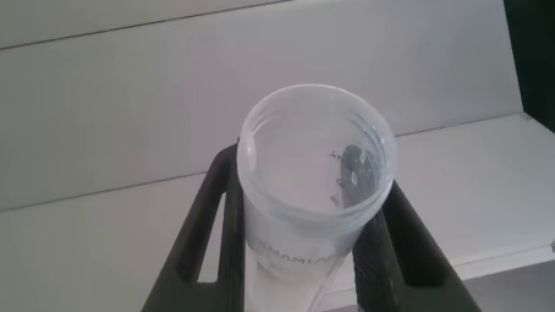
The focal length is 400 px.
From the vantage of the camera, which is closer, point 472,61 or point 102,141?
point 102,141

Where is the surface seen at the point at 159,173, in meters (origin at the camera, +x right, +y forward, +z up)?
(-0.309, 1.029, -0.045)

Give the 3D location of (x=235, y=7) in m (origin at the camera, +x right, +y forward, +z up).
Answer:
(-0.110, 1.049, 0.384)

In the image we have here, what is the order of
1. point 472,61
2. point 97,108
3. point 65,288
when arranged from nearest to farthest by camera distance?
point 65,288, point 97,108, point 472,61

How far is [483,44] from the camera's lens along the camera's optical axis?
1.178m

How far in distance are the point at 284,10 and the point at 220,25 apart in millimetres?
174

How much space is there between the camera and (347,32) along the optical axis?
1.109 m

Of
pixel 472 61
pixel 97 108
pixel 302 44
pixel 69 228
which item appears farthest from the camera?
pixel 472 61

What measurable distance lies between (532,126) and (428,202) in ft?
1.561

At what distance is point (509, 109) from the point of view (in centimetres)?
120.8

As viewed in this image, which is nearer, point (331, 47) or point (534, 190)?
point (534, 190)

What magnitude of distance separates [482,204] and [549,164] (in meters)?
0.254

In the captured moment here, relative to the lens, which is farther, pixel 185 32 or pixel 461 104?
pixel 461 104

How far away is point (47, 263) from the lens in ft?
2.705

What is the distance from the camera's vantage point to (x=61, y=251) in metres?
0.851

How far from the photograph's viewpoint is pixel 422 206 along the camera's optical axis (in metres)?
0.921

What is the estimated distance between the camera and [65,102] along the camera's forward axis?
0.987m

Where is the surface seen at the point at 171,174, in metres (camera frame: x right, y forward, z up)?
(-0.278, 1.034, -0.049)

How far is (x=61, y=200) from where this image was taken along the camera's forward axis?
99.0cm

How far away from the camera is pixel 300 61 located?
1.089 m

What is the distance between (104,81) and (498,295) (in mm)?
1142

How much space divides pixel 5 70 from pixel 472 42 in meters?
1.256

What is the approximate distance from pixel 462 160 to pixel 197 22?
775mm
